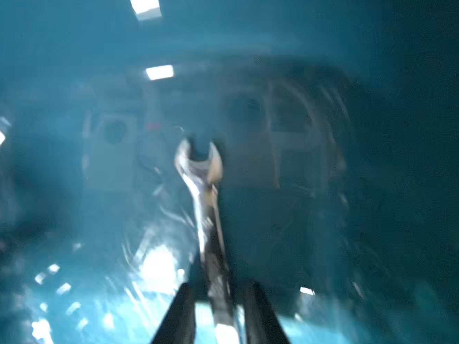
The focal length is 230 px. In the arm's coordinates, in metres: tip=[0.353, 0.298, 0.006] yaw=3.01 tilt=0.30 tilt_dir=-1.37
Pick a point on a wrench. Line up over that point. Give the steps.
Wrench: pixel (199, 173)
Spot straight below the gripper: (215, 294)
Offset right in the picture ≈ -0.006 m
Offset up in the picture ≈ 0.048 m
Picture right, in the arm's axes = (cos(yaw), sin(yaw)) = (cos(3.01), sin(3.01)) = (-0.991, 0.131)
Picture up, in the arm's axes = (-sin(yaw), cos(yaw)) = (-0.131, -0.991)
Move = offset right × picture right + offset up × picture up = -0.006 × (-0.991, 0.131) + 0.048 × (-0.131, -0.991) = (0.000, -0.048) m
Target = tip + move = (0.353, 0.298) + (0.000, -0.048) = (0.353, 0.250) m
Length of the move = √(0.000² + (-0.048)²) = 0.048 m
Lined up to begin with (within 0.02 m)? 0.048 ≥ 0.02, so no
